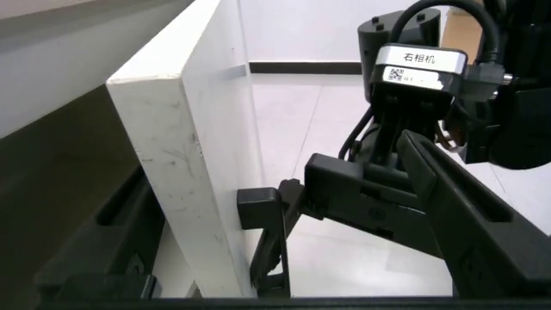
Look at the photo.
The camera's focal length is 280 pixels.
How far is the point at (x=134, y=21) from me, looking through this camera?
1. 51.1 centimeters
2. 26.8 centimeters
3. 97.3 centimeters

2

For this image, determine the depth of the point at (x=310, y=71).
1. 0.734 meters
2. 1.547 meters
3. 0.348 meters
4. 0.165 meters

2

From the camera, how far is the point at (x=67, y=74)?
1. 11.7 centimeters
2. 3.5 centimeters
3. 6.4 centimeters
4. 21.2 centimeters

4

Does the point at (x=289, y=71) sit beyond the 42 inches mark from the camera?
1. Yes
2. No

1

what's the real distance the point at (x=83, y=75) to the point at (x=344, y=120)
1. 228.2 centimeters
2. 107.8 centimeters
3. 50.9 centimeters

2

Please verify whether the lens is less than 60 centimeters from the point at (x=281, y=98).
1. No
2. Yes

1

